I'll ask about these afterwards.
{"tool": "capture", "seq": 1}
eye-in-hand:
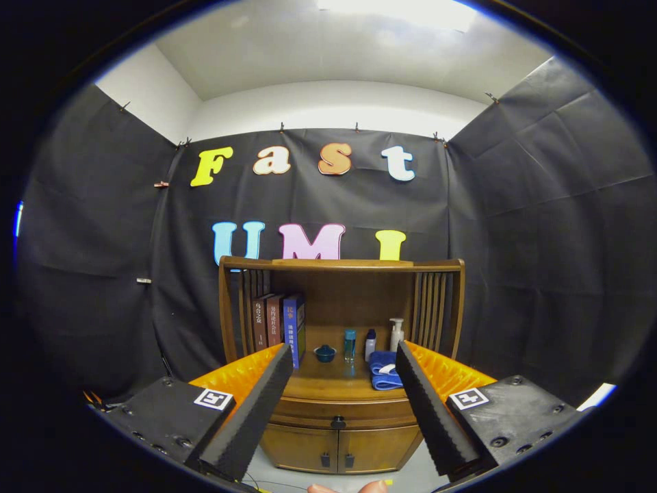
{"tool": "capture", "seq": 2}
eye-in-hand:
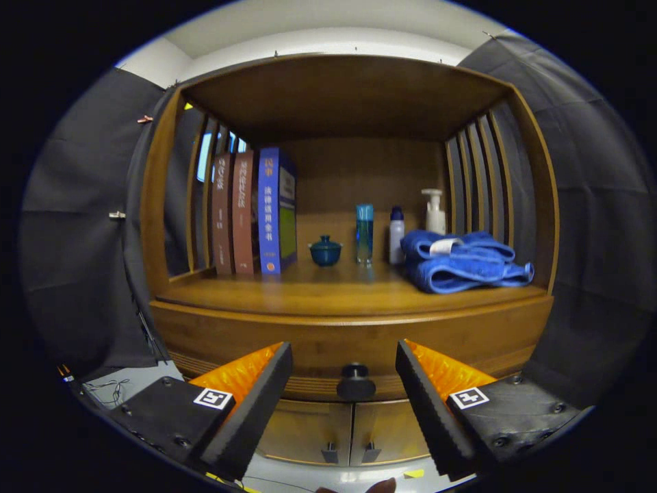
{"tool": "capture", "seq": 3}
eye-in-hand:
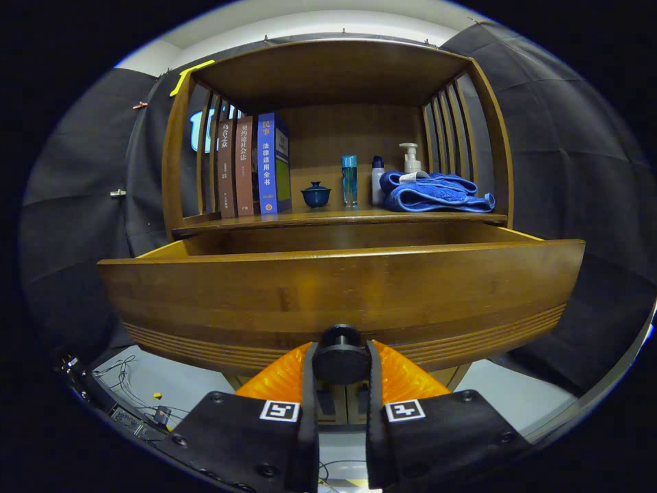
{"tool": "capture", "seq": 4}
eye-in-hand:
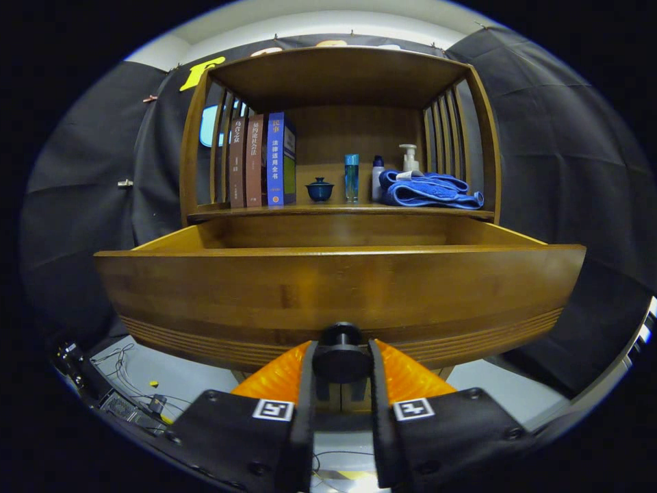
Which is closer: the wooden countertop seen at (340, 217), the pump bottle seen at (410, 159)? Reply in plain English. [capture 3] the wooden countertop
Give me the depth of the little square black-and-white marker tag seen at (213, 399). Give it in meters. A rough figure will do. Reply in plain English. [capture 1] The camera is 0.06 m from the little square black-and-white marker tag seen at (213, 399).
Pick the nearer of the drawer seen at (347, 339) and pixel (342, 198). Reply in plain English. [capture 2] It's the drawer seen at (347, 339).
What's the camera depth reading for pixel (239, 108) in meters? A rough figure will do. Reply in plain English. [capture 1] About 1.28 m from the camera.
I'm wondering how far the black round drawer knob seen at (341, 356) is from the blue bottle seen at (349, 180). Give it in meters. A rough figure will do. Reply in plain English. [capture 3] Estimated: 0.44 m.
